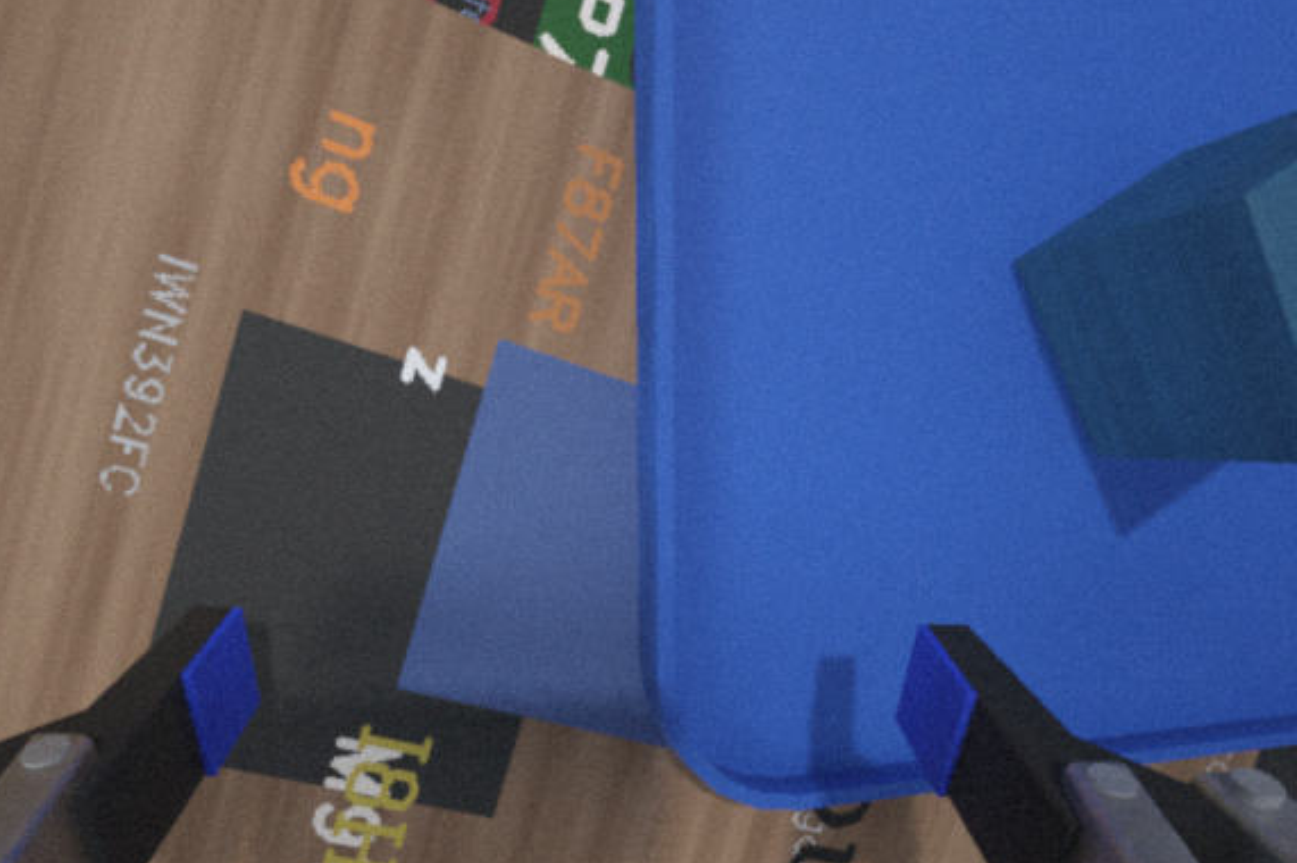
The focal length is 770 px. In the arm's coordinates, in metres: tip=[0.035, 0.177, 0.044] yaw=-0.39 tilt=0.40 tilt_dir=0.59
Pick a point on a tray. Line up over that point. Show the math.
Tray: pixel (927, 375)
Where the gripper would land: (547, 626)
Gap right in the picture ≈ 0.073 m
Gap up in the picture ≈ 0.047 m
Picture right, in the arm's axes = (cos(yaw), sin(yaw)) = (cos(-0.39), sin(-0.39)) = (0.925, -0.380)
Picture up, in the arm's axes = (-sin(yaw), cos(yaw)) = (0.380, 0.925)
Move = gap right × picture right + gap up × picture up = 0.073 × (0.925, -0.380) + 0.047 × (0.380, 0.925) = (0.085, 0.016) m
New position = tip + move = (0.035, 0.177) + (0.085, 0.016) = (0.120, 0.193) m
Length of the move = √(0.085² + 0.016²) = 0.086 m
Lined up to begin with (within 0.02 m)? 0.086 ≥ 0.02, so no
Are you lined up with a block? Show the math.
Block: pixel (1184, 305)
Where the gripper would land: (547, 626)
Gap right in the picture ≈ 0.096 m
Gap up in the picture ≈ 0.058 m
Picture right, in the arm's axes = (cos(yaw), sin(yaw)) = (cos(-0.39), sin(-0.39)) = (0.925, -0.380)
Picture up, in the arm's axes = (-sin(yaw), cos(yaw)) = (0.380, 0.925)
Move = gap right × picture right + gap up × picture up = 0.096 × (0.925, -0.380) + 0.058 × (0.380, 0.925) = (0.111, 0.017) m
New position = tip + move = (0.035, 0.177) + (0.111, 0.017) = (0.146, 0.194) m
Length of the move = √(0.111² + 0.017²) = 0.112 m
Lined up (within 0.02 m)? 0.112 ≥ 0.02, so no
